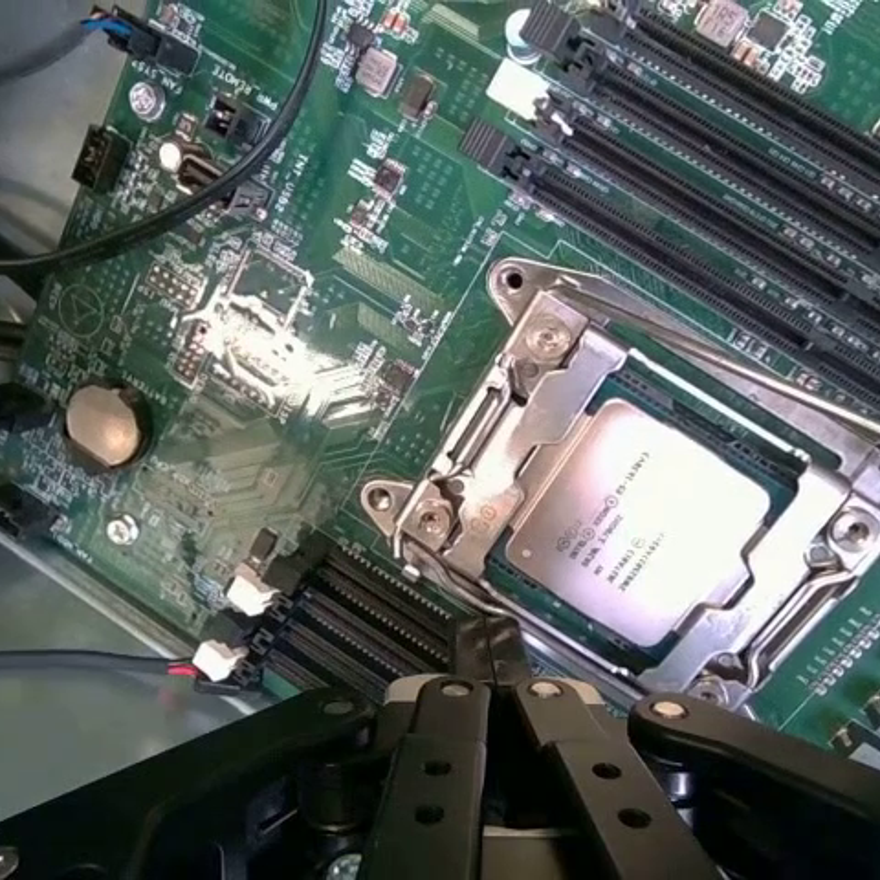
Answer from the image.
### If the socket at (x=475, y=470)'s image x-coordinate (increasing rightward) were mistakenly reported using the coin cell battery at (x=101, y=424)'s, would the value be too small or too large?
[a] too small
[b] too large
[a] too small

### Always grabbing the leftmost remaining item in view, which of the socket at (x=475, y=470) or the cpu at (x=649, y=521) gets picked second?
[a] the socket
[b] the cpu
[b] the cpu

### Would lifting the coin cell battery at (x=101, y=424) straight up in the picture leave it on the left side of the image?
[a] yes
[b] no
[a] yes

